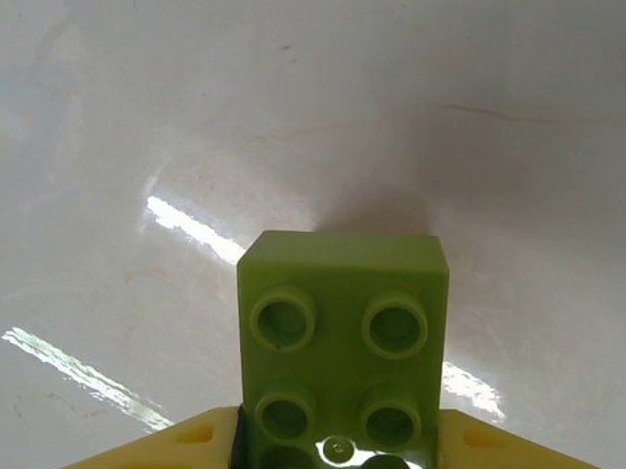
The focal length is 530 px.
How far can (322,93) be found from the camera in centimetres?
12.7

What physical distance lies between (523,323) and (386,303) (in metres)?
0.077

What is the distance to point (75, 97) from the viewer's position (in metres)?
0.142

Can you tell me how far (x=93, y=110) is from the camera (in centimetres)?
14.2

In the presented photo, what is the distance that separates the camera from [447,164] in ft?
0.414

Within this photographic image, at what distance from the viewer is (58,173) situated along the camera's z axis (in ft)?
0.494

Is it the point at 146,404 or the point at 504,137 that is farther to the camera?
the point at 146,404

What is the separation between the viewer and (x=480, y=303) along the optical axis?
135mm

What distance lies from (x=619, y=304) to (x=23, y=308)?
17.4 cm

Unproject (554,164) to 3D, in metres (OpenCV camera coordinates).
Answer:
(0.056, -0.016, 0.121)

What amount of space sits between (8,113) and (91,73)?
2.9 cm

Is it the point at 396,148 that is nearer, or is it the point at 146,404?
the point at 396,148

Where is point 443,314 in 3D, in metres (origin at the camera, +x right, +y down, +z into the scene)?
(0.019, 0.011, 0.075)

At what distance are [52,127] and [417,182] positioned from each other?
0.100 meters

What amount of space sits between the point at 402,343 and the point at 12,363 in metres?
0.156

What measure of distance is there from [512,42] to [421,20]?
0.021 m

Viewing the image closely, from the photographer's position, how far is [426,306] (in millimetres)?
75

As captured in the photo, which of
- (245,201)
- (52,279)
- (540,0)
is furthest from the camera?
(52,279)

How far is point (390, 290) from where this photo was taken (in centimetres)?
7.5

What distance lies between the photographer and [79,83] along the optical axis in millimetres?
140

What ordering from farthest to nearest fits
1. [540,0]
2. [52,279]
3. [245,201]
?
1. [52,279]
2. [245,201]
3. [540,0]

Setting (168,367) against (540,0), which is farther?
(168,367)

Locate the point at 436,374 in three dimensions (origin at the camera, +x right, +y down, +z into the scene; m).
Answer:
(0.018, 0.021, 0.077)
